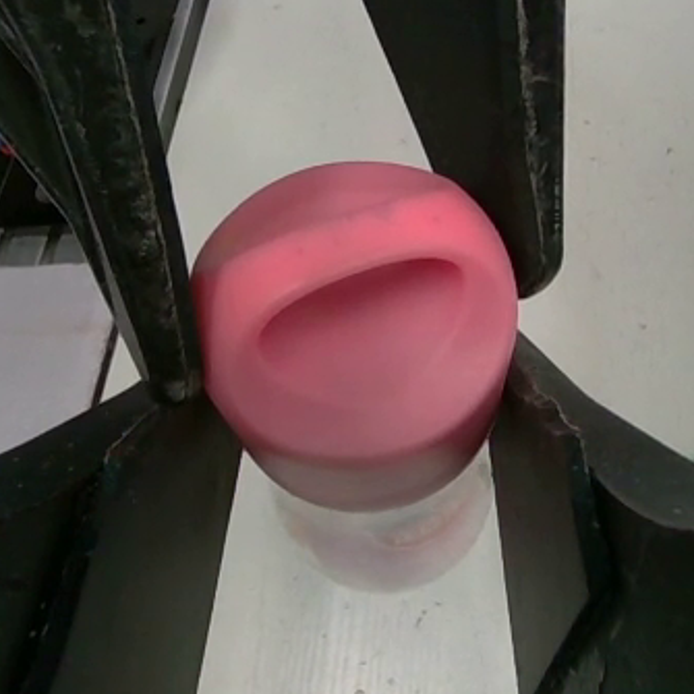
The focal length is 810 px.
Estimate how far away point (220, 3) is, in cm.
50.7
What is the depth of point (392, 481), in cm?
9.8
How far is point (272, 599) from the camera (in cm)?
31.5
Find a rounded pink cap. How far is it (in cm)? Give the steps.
Location: (355, 293)
Edge pixels: (336, 164), (386, 508)
Size in pixels = √((386 − 336)² + (508 − 164)²) = 348 px
Physical size ≈ 4.4 cm
Depth = focal length × physical size / size in pixels = 810 × 4.4 / 348 = 10.2 cm
